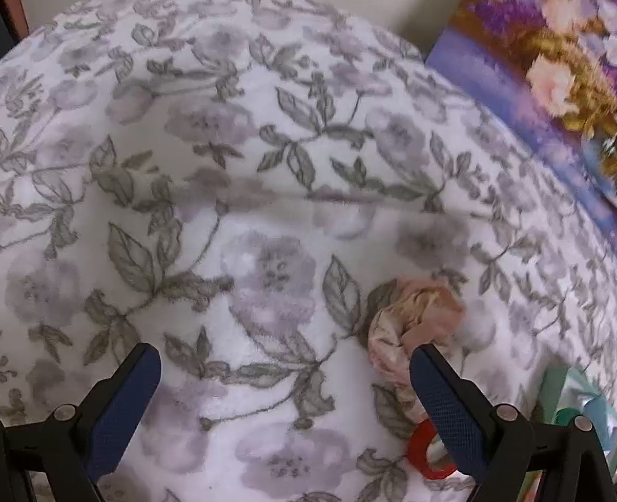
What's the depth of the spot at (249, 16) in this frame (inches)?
11.6 in

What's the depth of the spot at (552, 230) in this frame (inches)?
11.5 in

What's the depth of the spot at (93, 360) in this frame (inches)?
6.1 in

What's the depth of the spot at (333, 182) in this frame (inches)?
9.3 in

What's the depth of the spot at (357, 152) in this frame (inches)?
9.9 in

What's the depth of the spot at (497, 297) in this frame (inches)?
9.5 in

